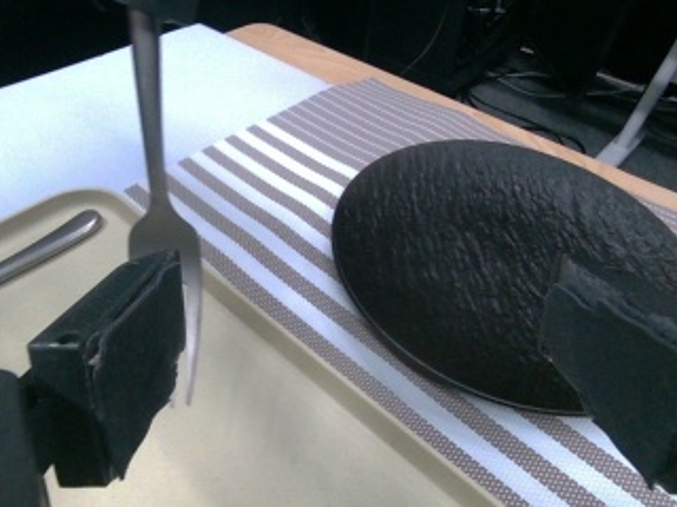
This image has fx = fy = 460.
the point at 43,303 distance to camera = 24 cm.
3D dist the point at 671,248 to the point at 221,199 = 28 cm.
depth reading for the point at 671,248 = 28 cm.
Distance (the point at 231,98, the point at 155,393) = 37 cm.
